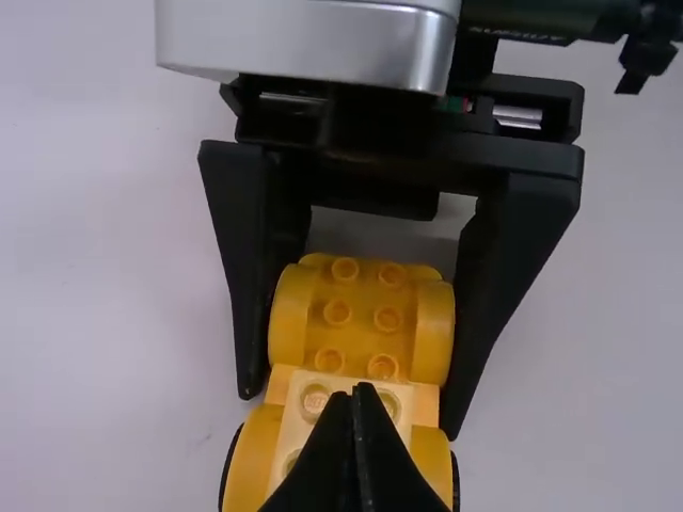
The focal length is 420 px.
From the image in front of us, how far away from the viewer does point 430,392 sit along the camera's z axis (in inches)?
4.75

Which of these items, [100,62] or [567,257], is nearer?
[567,257]

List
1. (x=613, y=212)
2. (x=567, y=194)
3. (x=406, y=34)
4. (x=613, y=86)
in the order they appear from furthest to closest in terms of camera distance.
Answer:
1. (x=613, y=86)
2. (x=613, y=212)
3. (x=567, y=194)
4. (x=406, y=34)

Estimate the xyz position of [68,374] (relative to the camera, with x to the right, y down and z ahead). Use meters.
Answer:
(-0.099, 0.040, 0.145)

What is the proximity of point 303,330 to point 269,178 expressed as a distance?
4.5 cm

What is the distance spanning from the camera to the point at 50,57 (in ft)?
0.797

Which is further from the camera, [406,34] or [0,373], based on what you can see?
[0,373]

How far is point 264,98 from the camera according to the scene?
112 millimetres

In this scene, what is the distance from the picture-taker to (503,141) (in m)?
0.099

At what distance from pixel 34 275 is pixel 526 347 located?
0.193 m

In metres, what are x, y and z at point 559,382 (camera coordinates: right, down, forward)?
(0.073, 0.043, 0.145)

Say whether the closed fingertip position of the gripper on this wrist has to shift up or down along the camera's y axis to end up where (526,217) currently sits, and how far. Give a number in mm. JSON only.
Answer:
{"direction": "up", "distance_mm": 45}

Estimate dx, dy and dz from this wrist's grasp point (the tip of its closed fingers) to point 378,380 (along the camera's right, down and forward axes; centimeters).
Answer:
(0.8, 0.0, 2.6)

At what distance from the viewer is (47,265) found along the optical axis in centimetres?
16.8

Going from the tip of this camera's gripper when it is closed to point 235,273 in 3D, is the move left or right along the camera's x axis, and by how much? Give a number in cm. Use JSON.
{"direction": "left", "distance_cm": 3.4}

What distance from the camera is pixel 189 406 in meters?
0.139

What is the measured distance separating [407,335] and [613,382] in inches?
3.15

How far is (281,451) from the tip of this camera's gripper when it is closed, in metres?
0.023

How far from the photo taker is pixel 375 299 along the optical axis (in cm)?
13.1

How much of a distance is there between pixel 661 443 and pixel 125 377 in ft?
0.595

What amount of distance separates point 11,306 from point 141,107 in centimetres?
11.8

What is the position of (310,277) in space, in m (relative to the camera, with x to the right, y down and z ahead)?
(-0.013, 0.006, 0.131)

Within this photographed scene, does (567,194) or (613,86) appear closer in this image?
(567,194)

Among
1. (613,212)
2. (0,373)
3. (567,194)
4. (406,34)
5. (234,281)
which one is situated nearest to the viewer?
(406,34)

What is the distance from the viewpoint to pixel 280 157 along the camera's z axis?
4.50 inches

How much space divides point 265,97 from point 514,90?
6.6 centimetres

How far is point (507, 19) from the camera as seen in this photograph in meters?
0.081
